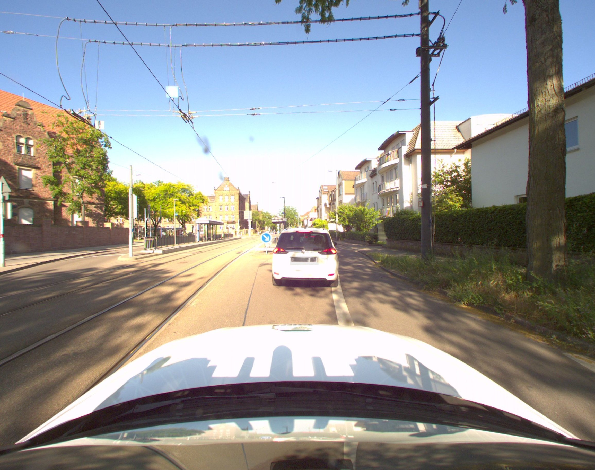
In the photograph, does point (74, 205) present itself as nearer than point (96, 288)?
No

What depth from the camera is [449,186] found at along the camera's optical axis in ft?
63.0

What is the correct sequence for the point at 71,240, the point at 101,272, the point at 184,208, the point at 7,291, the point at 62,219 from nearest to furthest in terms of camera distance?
the point at 7,291
the point at 101,272
the point at 71,240
the point at 62,219
the point at 184,208

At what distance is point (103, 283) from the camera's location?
7571mm

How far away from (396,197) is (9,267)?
28.9m

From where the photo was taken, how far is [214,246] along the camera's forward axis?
26.4m

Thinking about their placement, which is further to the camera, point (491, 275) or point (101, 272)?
point (101, 272)

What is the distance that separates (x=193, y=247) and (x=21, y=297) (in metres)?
17.8

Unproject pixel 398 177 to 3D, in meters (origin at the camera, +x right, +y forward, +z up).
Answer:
(10.30, 25.85, 5.87)

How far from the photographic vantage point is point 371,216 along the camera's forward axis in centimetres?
2845

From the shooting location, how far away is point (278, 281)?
6.44m

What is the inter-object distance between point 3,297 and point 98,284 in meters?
1.94

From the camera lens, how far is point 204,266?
10.9 metres

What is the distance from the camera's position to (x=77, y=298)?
231 inches

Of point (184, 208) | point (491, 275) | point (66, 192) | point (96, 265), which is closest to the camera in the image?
point (491, 275)

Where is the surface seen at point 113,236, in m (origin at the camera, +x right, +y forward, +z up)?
(-22.40, 29.55, -0.18)

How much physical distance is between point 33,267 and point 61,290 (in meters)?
8.13

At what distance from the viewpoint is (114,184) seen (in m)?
54.1

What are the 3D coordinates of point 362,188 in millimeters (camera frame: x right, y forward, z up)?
(9603, 37208, 6840)

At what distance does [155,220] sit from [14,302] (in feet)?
200

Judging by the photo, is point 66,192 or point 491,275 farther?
point 66,192

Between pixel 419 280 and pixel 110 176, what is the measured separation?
133 ft

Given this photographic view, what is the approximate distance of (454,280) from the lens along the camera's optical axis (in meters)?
5.98
